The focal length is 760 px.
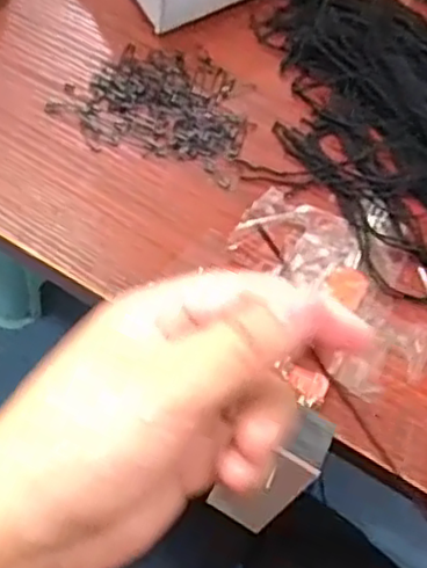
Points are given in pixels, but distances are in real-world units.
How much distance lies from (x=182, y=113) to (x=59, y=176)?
71 mm

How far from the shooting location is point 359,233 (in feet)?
1.180

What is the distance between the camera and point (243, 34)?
1.374 feet

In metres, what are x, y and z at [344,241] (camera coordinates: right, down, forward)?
(0.058, -0.018, 0.357)

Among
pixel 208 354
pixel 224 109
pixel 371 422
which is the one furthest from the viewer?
pixel 224 109

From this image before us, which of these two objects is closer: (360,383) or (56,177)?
(360,383)

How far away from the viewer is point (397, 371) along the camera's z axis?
1.078ft

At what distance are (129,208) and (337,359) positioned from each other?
0.118m

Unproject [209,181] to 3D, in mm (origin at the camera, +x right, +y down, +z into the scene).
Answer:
(-3, -47, 368)

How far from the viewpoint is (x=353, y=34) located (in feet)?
1.333

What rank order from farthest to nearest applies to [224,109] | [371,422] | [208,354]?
[224,109], [371,422], [208,354]

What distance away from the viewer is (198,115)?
0.387 m

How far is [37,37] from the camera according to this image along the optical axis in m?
0.401

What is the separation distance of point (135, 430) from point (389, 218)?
20.2 centimetres

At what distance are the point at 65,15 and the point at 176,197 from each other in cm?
12.6

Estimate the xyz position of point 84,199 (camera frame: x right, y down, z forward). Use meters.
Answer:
(-0.060, -0.039, 0.357)

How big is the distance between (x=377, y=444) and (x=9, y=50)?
264 millimetres

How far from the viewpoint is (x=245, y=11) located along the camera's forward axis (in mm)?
427

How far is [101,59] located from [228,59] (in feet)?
0.213

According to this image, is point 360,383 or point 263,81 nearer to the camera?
point 360,383

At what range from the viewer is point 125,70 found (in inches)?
15.60

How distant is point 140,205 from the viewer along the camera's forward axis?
1.176ft

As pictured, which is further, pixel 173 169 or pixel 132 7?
pixel 132 7
